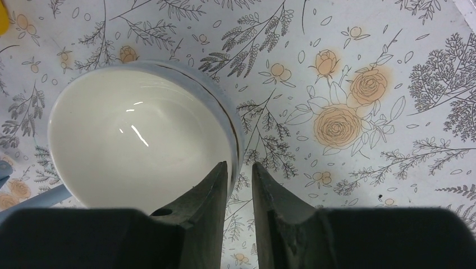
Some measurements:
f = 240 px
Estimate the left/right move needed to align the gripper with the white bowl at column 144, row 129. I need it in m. 0.07 left
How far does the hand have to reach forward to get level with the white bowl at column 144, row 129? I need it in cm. 4
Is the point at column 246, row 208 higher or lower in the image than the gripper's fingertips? lower
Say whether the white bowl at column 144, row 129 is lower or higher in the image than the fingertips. higher
